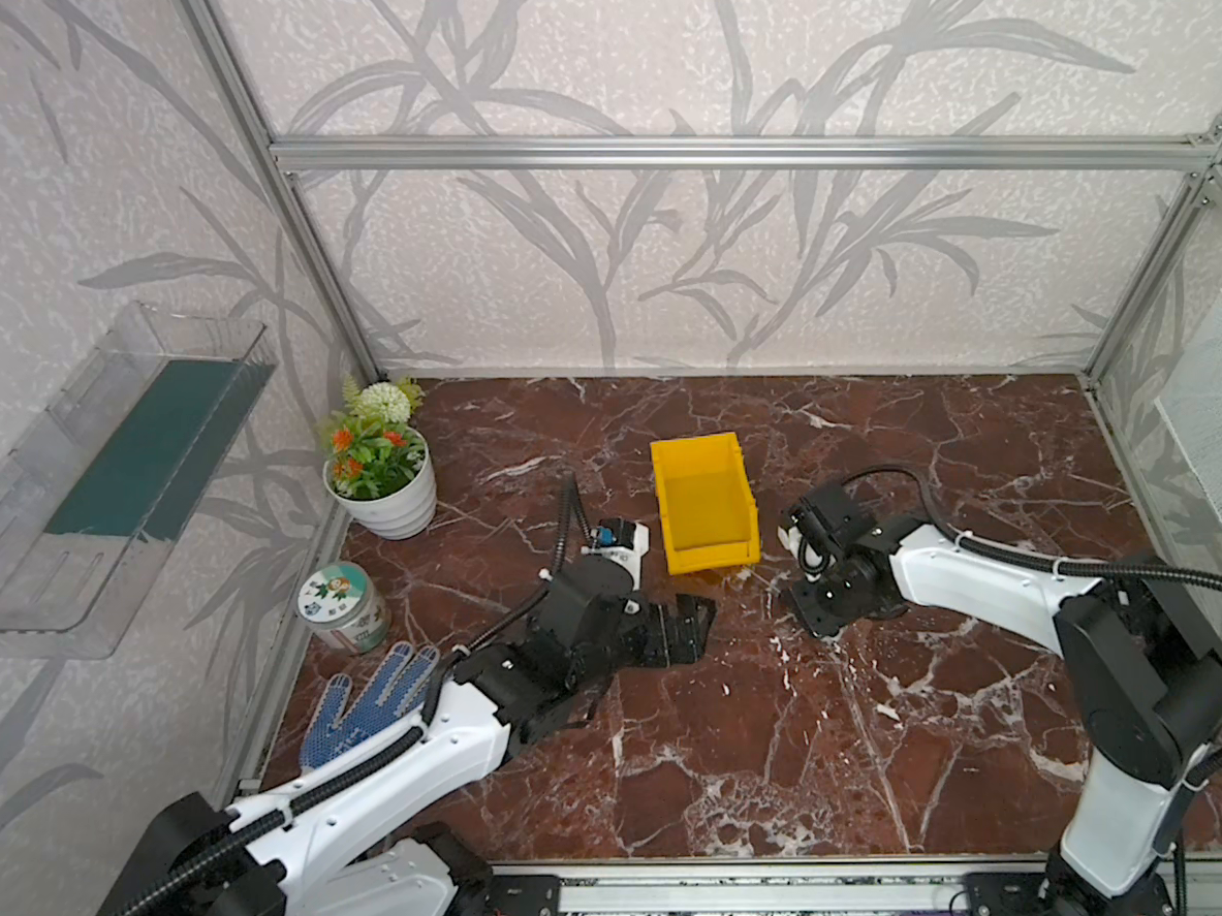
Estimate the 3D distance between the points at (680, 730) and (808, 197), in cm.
70.8
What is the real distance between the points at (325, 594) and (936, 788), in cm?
72.9
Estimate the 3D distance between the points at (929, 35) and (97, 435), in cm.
96.6
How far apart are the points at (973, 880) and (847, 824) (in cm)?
13.1
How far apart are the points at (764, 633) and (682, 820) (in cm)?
23.9
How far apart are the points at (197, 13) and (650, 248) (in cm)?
57.4
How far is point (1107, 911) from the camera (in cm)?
63.7
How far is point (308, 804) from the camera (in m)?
0.459
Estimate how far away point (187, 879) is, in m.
0.401
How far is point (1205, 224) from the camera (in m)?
1.021
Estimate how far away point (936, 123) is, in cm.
96.2
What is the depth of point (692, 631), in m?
0.731
